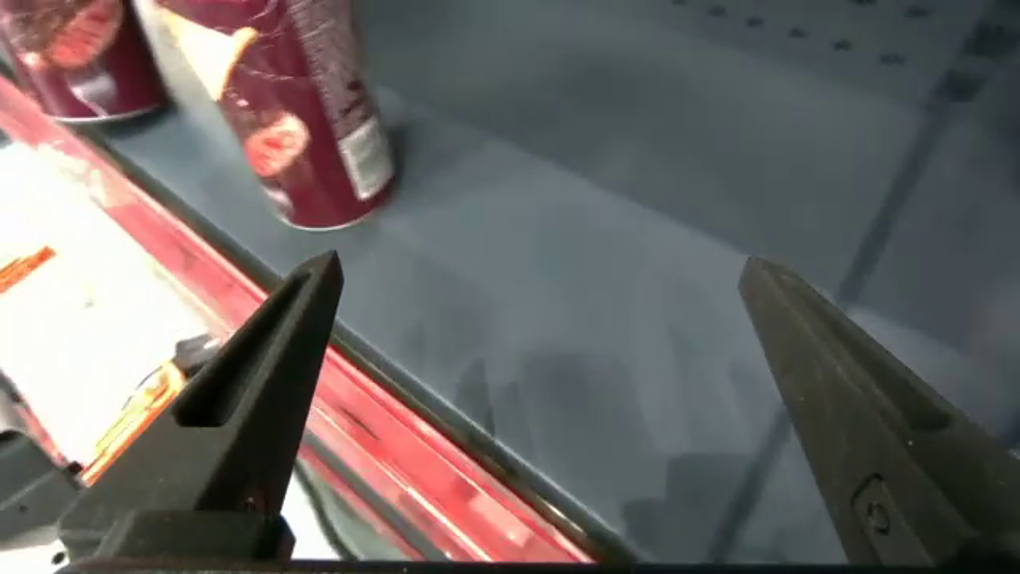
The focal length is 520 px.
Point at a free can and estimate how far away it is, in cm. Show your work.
Location: (311, 118)
Endpoints: (230, 126), (358, 52)
Span in the image = √((358 − 230)² + (126 − 52)²) = 148 px
True span ≈ 6.0 cm
Distance from the camera = focal length × true span ÷ span in the image = 520 × 6.0 ÷ 148 = 21.1 cm
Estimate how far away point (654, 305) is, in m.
0.23
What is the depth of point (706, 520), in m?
0.18
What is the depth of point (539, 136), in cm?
29.4
